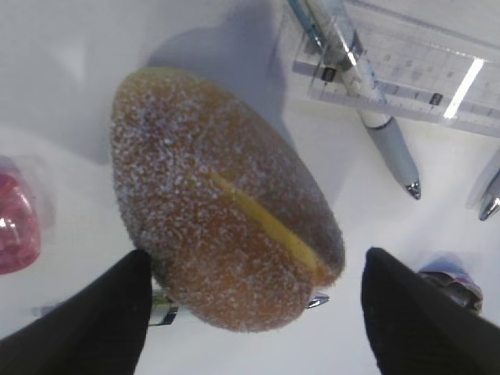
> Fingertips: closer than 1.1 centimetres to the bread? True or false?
false
